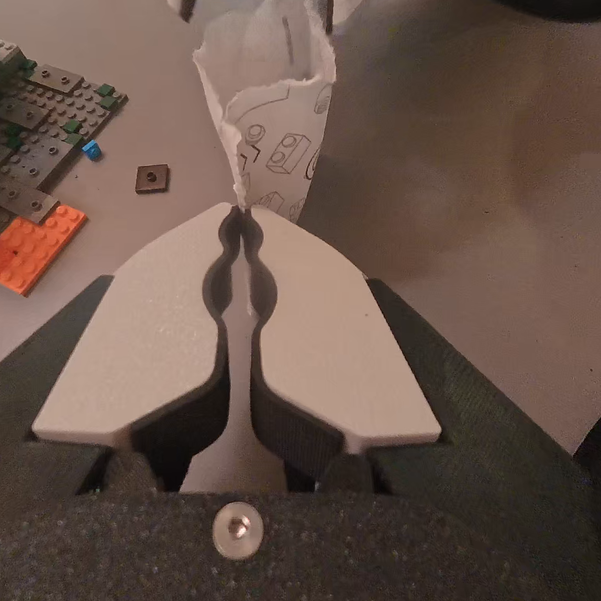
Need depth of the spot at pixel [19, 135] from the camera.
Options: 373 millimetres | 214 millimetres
214 millimetres
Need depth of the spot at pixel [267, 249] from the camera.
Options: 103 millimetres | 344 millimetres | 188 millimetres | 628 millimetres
103 millimetres
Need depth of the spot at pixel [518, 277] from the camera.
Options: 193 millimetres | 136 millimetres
193 millimetres
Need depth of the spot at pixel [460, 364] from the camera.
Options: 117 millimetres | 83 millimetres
83 millimetres
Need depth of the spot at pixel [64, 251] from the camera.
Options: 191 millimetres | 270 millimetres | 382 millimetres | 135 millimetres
191 millimetres
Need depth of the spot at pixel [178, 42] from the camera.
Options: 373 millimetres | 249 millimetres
249 millimetres
